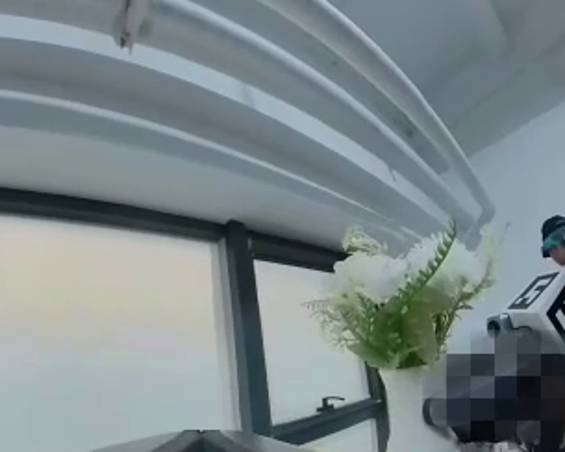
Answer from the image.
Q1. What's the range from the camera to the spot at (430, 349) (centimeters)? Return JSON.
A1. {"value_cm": 21}

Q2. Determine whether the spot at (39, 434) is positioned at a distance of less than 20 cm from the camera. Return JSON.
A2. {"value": false}

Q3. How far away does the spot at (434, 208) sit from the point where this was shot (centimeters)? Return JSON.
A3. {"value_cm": 193}

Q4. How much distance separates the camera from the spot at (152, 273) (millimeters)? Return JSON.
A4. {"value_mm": 909}

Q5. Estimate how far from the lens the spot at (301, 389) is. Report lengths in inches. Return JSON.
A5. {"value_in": 44}

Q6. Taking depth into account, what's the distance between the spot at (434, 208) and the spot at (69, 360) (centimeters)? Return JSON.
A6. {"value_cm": 217}

